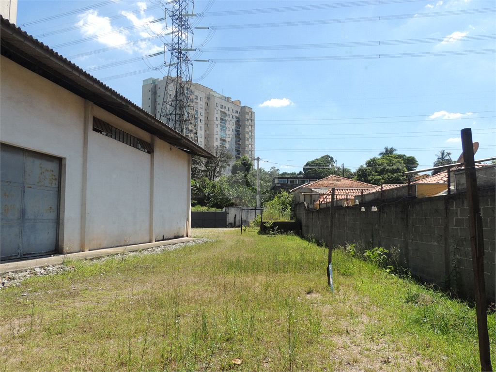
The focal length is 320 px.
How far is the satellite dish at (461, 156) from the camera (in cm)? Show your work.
Endpoints: (457, 162), (478, 143)
Actual size ~ 33.0 cm
Apparent size = sqrt((478 - 457)**2 + (162 - 143)**2) = 28 px
Distance from the camera = focal length * actual size / apparent size = 320 * 33.0 / 28 = 377.1 cm
